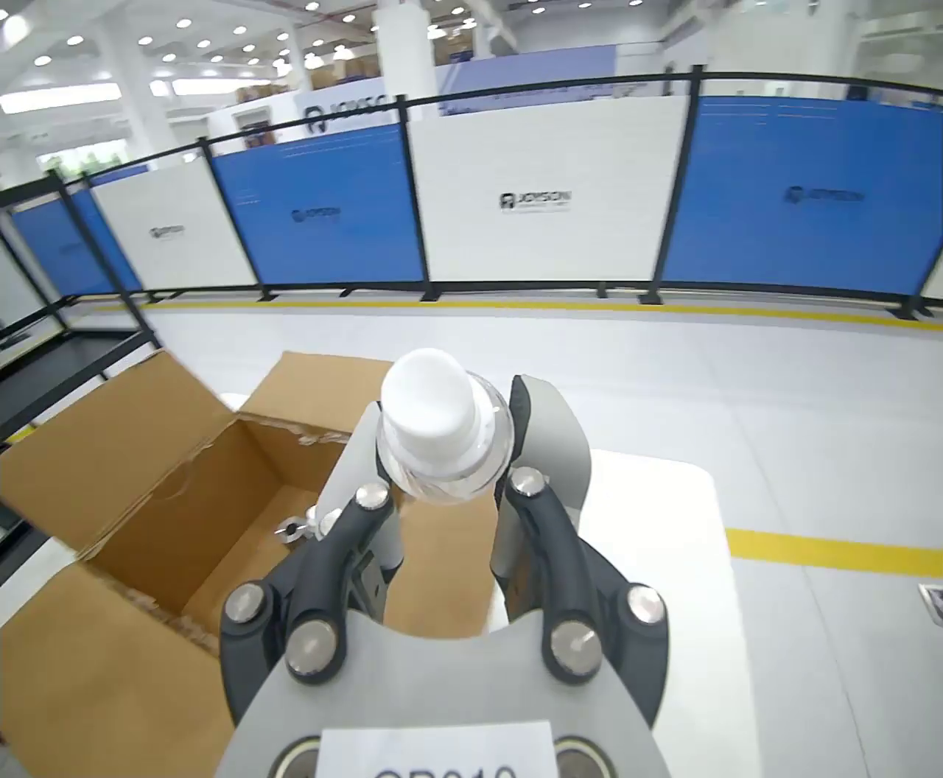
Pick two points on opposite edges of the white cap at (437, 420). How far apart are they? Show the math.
Physical size ≈ 3.6 cm
Endpoints: (430, 348), (443, 476)
Size in the image = √((443 - 430)² + (476 - 348)²) = 129 px
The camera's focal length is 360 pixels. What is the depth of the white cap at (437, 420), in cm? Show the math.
Distance from the camera = focal length · physical size / size in the image = 360 · 3.6 / 129 = 10.0 cm
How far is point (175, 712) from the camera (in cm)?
22.3
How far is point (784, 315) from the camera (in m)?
1.92
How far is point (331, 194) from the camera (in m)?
2.35
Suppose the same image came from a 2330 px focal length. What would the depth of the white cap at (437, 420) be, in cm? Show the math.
Distance from the camera = focal length · physical size / size in the image = 2330 · 3.6 / 129 = 65.0 cm
